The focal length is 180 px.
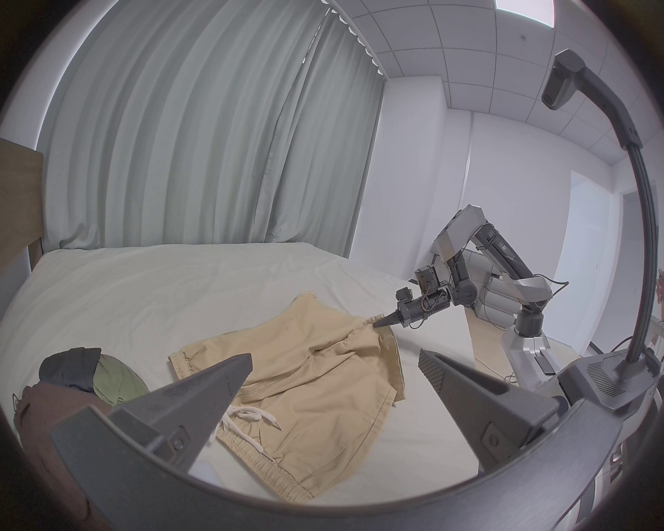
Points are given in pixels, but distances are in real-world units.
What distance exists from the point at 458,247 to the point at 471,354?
403 mm

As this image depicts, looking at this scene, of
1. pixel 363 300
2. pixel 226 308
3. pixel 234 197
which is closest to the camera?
pixel 226 308

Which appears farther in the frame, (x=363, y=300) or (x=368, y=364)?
(x=363, y=300)

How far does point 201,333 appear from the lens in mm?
335

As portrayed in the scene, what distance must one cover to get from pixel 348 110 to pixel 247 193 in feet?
4.538

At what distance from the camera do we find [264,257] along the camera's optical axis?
3.324 feet

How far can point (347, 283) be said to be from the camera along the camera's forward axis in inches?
35.27

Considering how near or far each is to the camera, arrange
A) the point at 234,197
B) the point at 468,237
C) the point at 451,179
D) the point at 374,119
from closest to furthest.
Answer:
the point at 468,237 → the point at 234,197 → the point at 374,119 → the point at 451,179

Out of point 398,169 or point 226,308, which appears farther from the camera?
point 398,169

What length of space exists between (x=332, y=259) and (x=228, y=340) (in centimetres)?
107.0

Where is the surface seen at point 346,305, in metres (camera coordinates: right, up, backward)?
(0.051, -0.146, -0.646)

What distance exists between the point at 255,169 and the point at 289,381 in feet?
4.344

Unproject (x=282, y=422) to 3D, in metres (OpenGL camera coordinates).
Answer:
(-0.075, -0.235, -0.211)

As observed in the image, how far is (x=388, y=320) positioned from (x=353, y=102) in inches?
86.11

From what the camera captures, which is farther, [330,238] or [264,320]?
[330,238]

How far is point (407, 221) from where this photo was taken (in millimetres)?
2064

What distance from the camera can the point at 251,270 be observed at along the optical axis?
780mm

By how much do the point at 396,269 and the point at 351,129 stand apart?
1.731m

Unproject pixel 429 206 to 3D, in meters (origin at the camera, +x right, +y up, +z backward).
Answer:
(1.323, 0.805, -2.202)

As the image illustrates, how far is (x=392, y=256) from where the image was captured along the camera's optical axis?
2.201 m

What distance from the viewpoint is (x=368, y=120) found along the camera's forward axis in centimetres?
180.9

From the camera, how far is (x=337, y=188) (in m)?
1.856

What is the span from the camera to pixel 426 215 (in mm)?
2221
